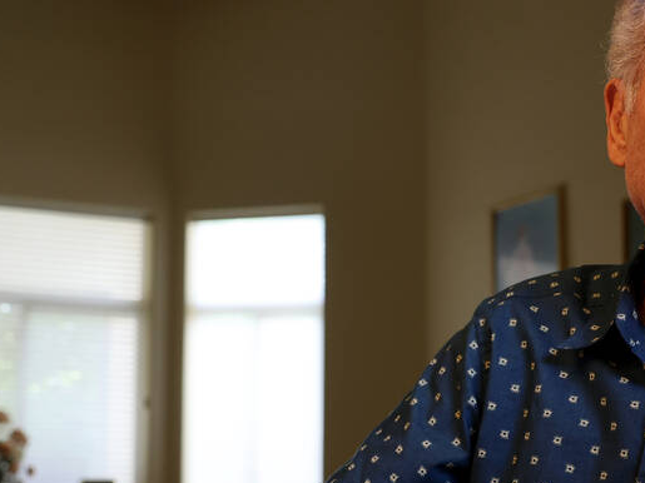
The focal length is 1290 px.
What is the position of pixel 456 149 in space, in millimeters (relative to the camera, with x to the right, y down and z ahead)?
(728, -498, 7017)

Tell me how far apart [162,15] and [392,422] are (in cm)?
710

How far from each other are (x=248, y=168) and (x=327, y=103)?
24.9 inches

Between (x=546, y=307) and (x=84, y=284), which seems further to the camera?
(x=84, y=284)

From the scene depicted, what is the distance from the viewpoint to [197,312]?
315 inches

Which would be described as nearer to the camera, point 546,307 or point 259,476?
point 546,307

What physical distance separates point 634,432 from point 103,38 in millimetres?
7165

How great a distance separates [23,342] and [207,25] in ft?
7.34

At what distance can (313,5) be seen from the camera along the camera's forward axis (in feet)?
25.5

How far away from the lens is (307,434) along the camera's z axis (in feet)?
24.9

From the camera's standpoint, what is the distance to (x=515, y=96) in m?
6.38

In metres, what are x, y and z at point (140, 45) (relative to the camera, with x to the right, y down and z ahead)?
(-1.11, -1.20, 8.15)

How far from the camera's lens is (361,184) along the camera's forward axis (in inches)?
298

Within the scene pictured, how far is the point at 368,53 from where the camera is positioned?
7.60 meters

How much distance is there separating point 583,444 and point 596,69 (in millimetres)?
4708

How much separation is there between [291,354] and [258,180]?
1068mm

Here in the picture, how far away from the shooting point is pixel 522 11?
635cm

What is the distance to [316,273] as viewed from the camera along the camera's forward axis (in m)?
7.72

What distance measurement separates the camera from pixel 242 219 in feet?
26.2

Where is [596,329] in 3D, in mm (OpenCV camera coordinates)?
(278, 89, 1295)

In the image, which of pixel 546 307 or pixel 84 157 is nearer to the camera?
pixel 546 307
